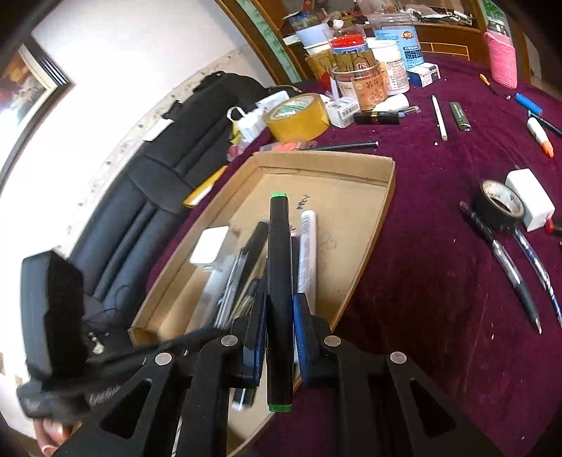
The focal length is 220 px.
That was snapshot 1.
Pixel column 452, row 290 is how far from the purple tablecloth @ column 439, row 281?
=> 15 millimeters
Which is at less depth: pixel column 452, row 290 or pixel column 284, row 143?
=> Pixel column 452, row 290
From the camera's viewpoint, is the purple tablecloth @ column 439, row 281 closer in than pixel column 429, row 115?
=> Yep
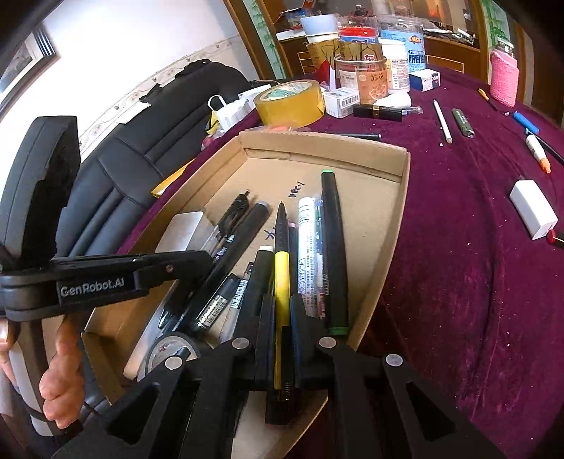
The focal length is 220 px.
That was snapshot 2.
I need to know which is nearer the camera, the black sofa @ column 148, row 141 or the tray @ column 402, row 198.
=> The tray
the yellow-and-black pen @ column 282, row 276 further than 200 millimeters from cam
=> Nope
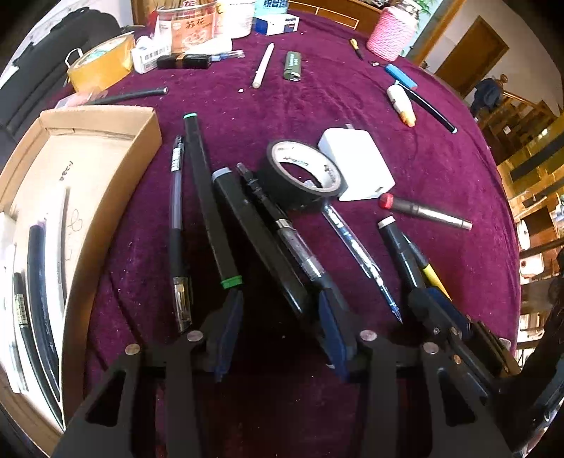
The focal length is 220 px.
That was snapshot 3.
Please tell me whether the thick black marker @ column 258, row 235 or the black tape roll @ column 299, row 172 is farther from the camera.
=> The black tape roll
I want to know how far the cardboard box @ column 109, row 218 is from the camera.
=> 106 millimeters
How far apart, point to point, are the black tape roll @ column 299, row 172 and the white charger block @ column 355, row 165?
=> 45 millimeters
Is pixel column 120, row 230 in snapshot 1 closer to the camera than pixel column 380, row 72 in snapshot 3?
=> Nope
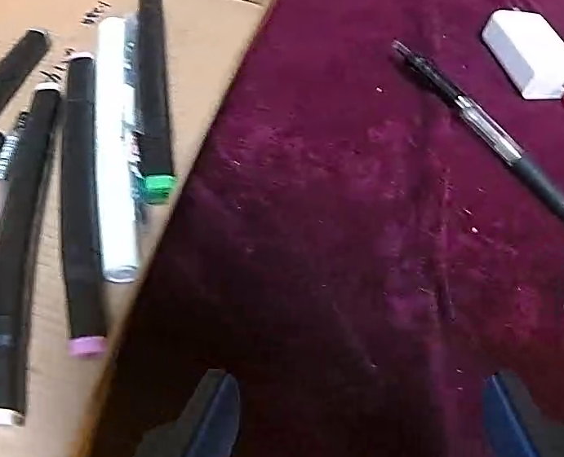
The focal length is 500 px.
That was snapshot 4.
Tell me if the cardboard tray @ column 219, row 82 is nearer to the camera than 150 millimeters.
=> Nope
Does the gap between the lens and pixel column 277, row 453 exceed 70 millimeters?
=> Yep
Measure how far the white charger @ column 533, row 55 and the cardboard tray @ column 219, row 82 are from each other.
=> 185 millimeters
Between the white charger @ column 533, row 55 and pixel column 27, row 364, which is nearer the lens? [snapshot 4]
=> Pixel column 27, row 364
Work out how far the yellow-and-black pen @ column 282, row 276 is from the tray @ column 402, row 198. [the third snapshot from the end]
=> 97 millimeters
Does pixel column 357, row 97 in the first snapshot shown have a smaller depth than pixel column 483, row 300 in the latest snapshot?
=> Nope
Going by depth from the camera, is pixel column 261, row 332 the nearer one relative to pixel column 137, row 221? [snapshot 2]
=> Yep
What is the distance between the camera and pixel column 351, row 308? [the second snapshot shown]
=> 133 millimeters
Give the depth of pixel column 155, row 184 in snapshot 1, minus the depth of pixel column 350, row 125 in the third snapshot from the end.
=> 687 millimeters
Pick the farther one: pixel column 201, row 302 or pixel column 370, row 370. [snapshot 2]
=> Pixel column 201, row 302
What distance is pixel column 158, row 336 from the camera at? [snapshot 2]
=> 147 millimeters
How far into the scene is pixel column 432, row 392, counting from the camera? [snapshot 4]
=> 183 millimeters
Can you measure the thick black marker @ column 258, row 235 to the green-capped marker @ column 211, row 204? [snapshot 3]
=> 38 millimeters
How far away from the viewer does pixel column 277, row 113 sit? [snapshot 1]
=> 345 millimeters
